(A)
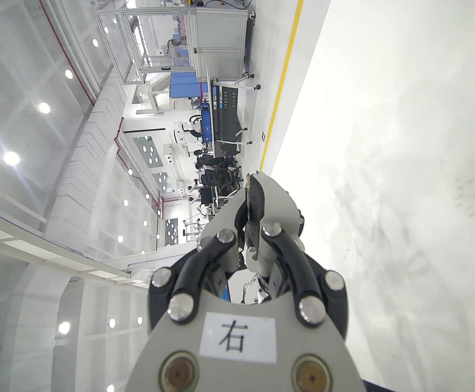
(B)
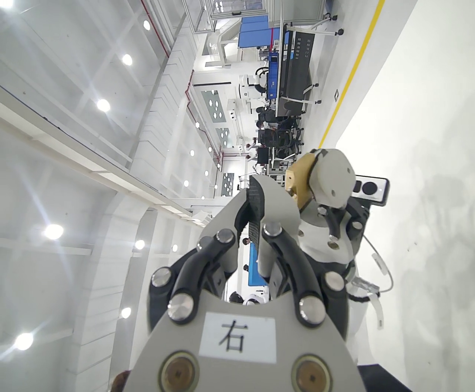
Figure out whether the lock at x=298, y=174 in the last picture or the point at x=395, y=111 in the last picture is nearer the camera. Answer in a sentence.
That would be the lock at x=298, y=174 in the last picture.
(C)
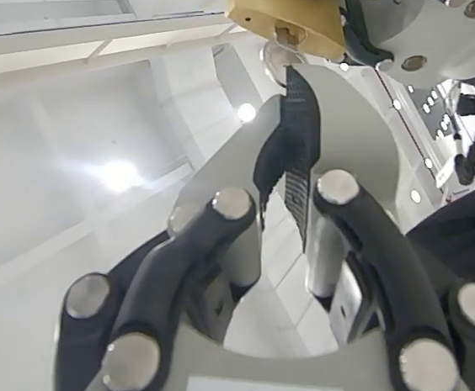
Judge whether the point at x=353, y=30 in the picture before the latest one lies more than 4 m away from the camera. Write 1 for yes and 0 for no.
0
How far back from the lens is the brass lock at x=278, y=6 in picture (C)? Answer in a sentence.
Its depth is about 0.15 m.
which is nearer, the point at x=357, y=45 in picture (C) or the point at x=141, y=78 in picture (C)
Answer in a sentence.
It looks like the point at x=357, y=45 in picture (C) is nearer.
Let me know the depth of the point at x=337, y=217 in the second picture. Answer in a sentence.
That's 0.19 m.
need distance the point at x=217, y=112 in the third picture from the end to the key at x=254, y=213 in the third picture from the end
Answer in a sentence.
That's roughly 2.94 m.
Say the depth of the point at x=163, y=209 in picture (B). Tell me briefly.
Around 5.22 m.
